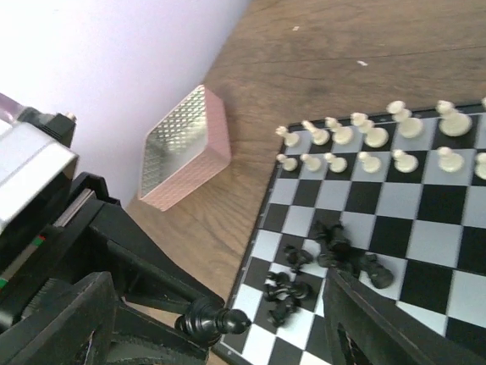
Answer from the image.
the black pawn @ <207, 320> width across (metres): 0.02
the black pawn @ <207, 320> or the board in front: black pawn
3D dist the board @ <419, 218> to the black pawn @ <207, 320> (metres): 0.20
